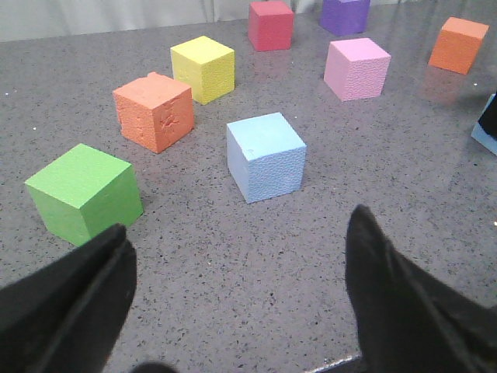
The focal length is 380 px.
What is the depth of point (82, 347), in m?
0.081
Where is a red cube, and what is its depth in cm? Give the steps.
Pixel: (269, 17)
Endpoints: (248, 26), (292, 26)
Apparent size = 292 − 248 = 44 px
Actual size ≈ 7.4 cm
Depth = focal length × actual size / apparent size = 380 × 7.4 / 44 = 63.9 cm
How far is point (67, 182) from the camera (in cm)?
31.0
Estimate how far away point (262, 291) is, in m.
0.309
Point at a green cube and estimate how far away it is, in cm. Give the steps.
Pixel: (85, 192)
Endpoints: (40, 215), (132, 170)
Apparent size = √((132 − 40)² + (215 − 170)²) = 102 px
Actual size ≈ 8.6 cm
Depth = focal length × actual size / apparent size = 380 × 8.6 / 102 = 32.0 cm
